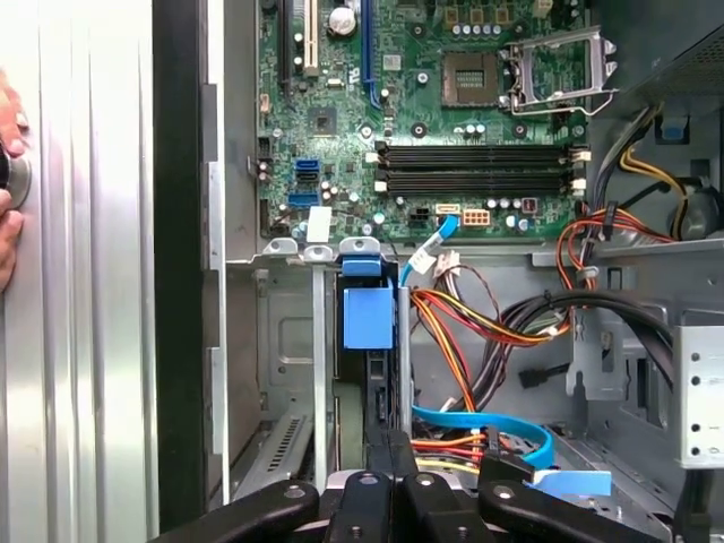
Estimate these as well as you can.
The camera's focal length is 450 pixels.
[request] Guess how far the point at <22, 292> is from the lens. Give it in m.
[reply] about 0.354 metres
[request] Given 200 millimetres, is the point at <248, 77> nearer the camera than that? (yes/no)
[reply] no
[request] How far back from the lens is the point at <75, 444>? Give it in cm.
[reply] about 35.5 centimetres
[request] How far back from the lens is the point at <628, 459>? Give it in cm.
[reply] about 28.4 centimetres
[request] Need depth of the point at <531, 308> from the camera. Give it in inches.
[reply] about 11.7 inches
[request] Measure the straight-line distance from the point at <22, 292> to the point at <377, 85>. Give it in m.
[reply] about 0.324 metres
